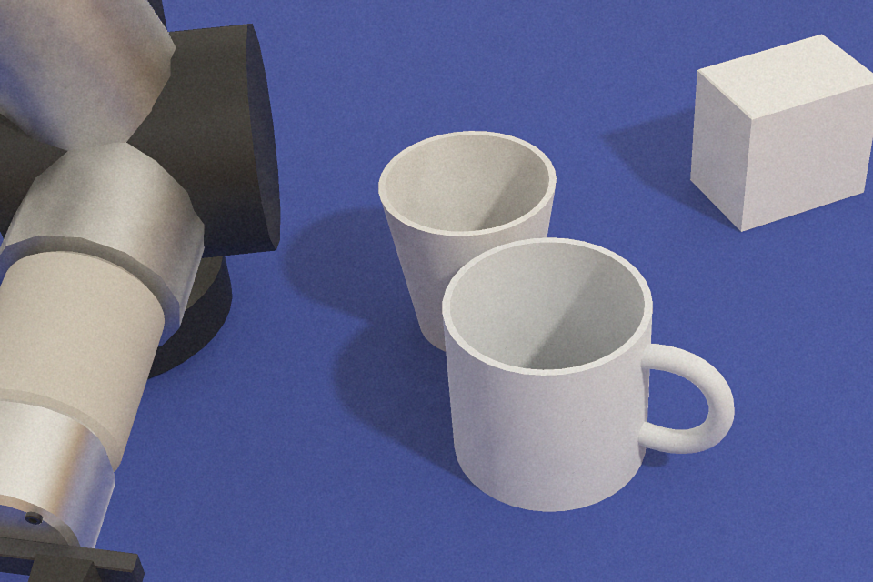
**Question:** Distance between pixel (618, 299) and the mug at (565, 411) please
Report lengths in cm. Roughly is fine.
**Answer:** 7 cm.

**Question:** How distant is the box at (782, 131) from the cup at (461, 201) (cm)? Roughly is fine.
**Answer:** 16 cm.

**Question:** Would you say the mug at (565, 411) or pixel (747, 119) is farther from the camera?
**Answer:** Pixel (747, 119).

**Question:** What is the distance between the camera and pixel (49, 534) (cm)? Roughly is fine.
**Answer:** 39 cm.

